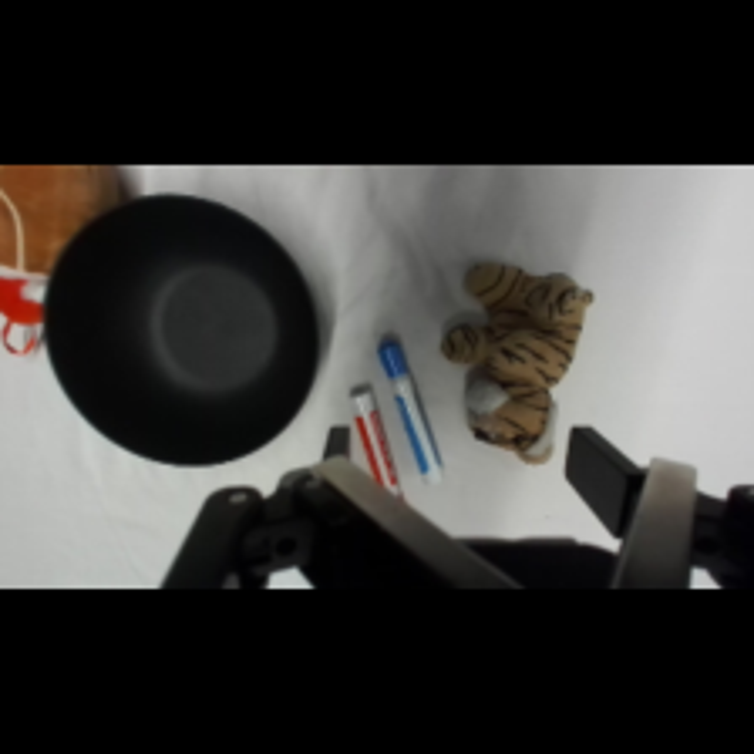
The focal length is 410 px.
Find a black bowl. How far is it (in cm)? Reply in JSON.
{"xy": [183, 328], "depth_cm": 31.5}
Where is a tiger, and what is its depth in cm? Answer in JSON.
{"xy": [513, 358], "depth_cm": 26.2}
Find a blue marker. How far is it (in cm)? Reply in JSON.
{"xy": [408, 405], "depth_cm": 31.7}
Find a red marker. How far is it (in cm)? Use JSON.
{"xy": [375, 442], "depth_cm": 32.4}
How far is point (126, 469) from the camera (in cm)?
34.6
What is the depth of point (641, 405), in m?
0.333
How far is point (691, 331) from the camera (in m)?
0.320
